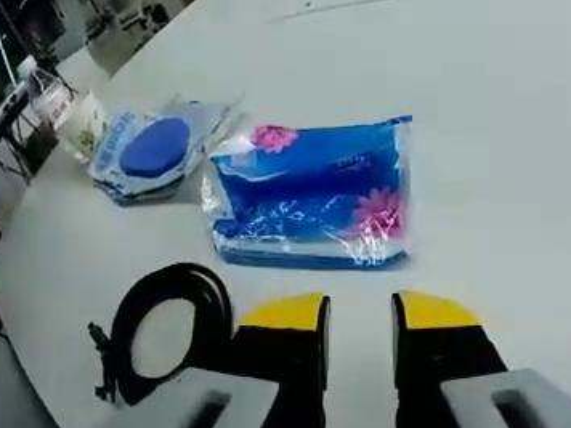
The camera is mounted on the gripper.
So how far is the cup at (79, 124) from the pouch at (151, 149)? No need to be exact.

About 129 millimeters

Which one's further back, the tissue pack at (311, 193) or the cup at (79, 124)?

The cup

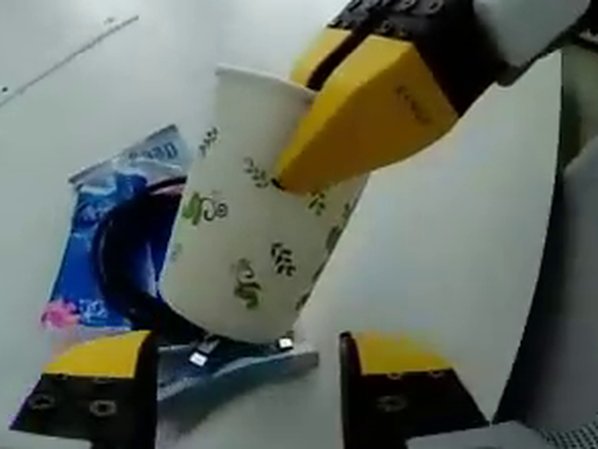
So how far is the surface at (196, 268) from the white leaf-printed paper cup at (247, 203)? No need to be exact.

About 27 millimeters

Which one's further back, the white leaf-printed paper cup at (247, 203) or the surface at (280, 368)?

The surface at (280, 368)

